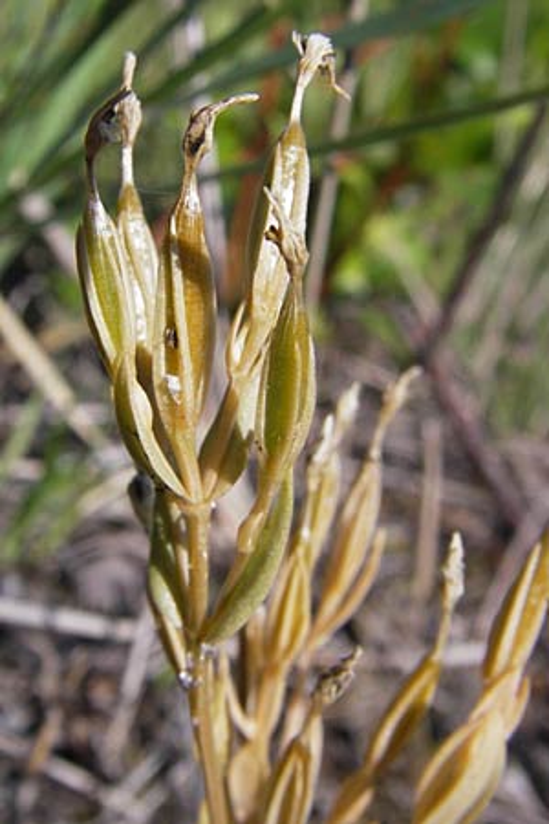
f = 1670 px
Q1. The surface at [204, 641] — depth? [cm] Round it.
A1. About 11 centimetres

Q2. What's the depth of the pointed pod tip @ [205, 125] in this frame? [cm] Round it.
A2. About 10 centimetres

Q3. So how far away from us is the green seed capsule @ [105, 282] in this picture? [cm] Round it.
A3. About 10 centimetres

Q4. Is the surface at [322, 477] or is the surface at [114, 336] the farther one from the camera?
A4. The surface at [322, 477]

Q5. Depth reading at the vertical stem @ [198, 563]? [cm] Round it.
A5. About 10 centimetres

